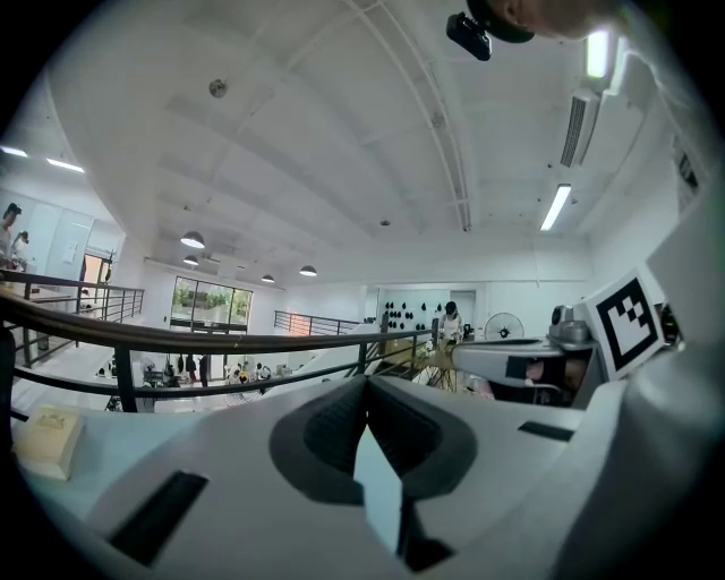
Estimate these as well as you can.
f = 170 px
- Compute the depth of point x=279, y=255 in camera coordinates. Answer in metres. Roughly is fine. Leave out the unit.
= 5.9
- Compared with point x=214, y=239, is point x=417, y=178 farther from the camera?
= no
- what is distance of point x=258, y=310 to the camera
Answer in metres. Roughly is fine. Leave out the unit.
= 6.3
